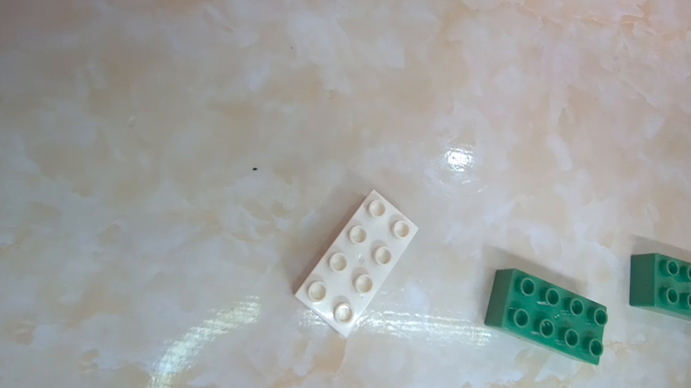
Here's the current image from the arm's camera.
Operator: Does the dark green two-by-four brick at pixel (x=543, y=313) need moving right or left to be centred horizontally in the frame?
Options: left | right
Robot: left
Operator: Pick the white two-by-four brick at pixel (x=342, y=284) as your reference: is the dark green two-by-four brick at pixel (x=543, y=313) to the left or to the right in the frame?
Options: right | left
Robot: right
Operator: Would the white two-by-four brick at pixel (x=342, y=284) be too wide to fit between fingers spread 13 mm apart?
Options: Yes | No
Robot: Yes
